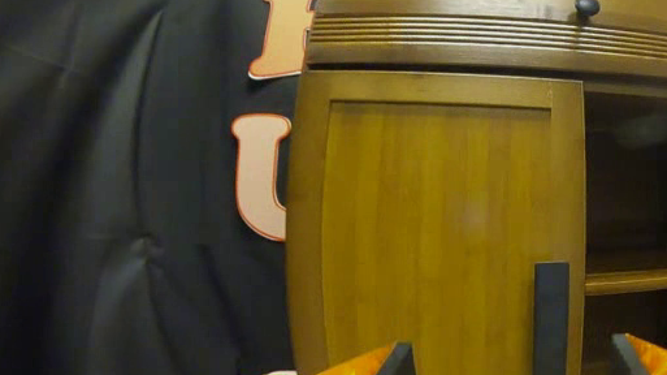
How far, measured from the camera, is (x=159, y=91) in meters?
0.99

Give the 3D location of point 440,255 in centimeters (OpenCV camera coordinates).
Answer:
(9.3, 7.0, 36.1)

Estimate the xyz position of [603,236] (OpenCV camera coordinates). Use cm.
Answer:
(48.1, 11.3, 63.5)

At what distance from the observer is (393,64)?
0.38 meters

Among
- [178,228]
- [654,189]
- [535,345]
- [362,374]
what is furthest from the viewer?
[178,228]

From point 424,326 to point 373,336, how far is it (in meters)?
0.05

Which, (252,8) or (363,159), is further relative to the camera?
(252,8)

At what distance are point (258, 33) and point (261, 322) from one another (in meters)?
0.81

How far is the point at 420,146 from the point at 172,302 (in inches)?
34.25

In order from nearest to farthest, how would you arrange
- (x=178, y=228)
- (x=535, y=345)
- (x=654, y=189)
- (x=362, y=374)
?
(x=362, y=374) < (x=535, y=345) < (x=654, y=189) < (x=178, y=228)

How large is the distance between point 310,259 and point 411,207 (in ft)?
0.36

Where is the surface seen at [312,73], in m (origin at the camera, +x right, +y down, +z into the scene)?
(-0.026, -0.122, 0.396)

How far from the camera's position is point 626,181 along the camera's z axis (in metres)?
0.61

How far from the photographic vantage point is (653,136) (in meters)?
0.52

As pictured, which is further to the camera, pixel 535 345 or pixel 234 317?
pixel 234 317

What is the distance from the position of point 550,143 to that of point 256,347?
0.98 m

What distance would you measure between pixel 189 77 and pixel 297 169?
2.567ft

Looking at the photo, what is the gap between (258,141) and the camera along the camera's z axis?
0.97 m

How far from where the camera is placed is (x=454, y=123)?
0.36m

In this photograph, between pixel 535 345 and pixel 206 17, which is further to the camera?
pixel 206 17

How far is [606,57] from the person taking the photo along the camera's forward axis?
1.050 feet

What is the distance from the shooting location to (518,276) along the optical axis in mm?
340

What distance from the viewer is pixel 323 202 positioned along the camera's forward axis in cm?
38.8
